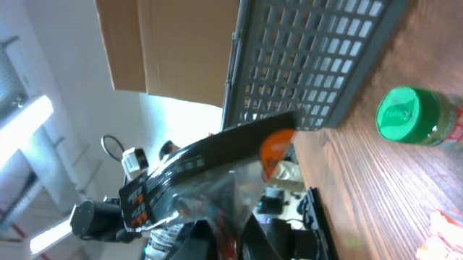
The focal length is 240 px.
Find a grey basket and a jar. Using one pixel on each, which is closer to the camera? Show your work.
Grey basket: pixel (309, 42), depth ≈ 42.6 cm
Jar: pixel (420, 113), depth ≈ 24.3 cm
Comparison: 24.3 < 42.6
Closer to the camera: jar
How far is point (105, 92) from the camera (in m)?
2.52
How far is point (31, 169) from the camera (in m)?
2.77
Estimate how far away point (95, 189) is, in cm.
343.6
